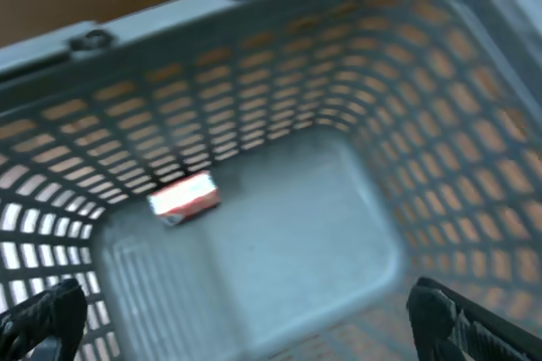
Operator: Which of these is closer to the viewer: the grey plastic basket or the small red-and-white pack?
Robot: grey plastic basket
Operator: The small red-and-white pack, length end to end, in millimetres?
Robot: 75
